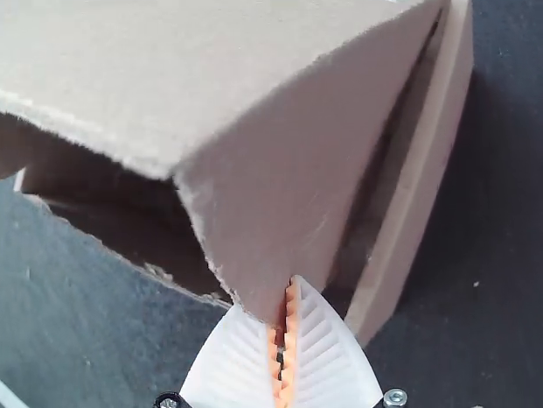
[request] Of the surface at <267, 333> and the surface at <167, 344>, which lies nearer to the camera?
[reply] surface at <267, 333>
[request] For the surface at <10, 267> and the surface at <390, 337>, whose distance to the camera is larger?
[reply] surface at <10, 267>
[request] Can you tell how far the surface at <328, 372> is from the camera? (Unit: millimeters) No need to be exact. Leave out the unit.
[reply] 111
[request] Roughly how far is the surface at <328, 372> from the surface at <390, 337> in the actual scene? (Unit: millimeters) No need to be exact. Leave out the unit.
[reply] 120
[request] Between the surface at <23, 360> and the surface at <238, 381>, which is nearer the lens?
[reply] surface at <238, 381>
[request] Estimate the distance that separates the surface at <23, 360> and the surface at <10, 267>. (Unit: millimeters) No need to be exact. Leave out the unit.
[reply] 80
